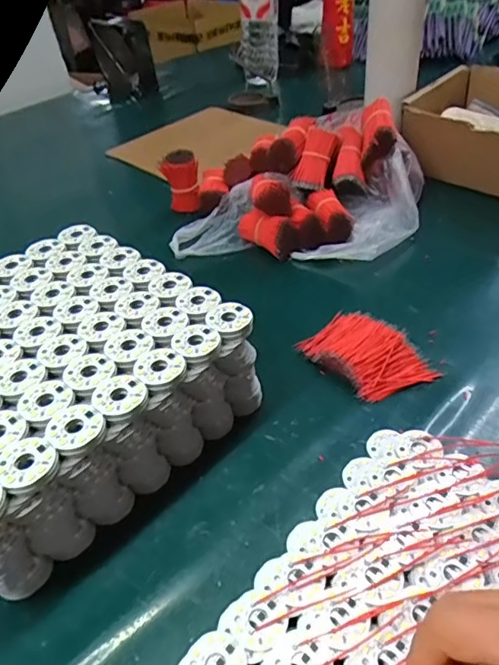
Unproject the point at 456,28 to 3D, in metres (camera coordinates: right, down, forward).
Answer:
(0.387, -0.567, 0.996)

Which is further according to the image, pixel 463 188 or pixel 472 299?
pixel 463 188

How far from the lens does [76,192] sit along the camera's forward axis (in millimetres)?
1884

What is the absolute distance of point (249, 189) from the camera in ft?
1.983

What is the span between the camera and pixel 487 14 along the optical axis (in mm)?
1097

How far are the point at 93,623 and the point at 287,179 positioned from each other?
47.4cm

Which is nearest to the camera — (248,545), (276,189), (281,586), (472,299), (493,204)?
(281,586)

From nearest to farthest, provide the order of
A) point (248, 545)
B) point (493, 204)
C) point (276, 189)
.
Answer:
1. point (248, 545)
2. point (276, 189)
3. point (493, 204)

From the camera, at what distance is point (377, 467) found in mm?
354

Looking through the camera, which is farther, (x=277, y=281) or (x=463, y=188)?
(x=463, y=188)

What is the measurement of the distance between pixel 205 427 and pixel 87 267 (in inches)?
6.28

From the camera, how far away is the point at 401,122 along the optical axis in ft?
2.077

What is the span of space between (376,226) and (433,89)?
21.2 cm

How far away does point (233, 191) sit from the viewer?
2.036ft

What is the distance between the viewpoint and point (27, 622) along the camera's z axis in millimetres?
302

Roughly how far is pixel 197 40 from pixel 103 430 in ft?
7.057

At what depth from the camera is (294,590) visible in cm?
29.5

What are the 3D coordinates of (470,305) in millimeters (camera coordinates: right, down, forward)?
(201, -25, 482)

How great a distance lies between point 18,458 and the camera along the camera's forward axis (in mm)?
285

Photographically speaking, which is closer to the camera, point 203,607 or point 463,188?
point 203,607

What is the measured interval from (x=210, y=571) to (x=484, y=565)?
6.20 inches

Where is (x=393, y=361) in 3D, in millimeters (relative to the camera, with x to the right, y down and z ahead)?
(116, 23, 425)

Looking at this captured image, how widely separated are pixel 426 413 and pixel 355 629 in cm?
17.0
